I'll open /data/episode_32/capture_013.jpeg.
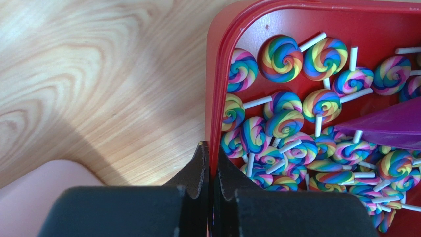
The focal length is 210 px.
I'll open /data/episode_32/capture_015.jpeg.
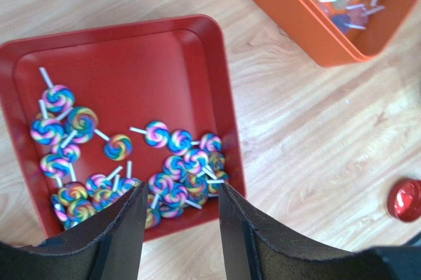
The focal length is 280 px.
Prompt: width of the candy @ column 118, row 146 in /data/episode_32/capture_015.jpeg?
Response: about 29 mm

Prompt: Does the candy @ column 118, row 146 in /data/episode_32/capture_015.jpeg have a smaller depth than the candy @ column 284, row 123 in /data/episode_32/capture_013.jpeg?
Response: no

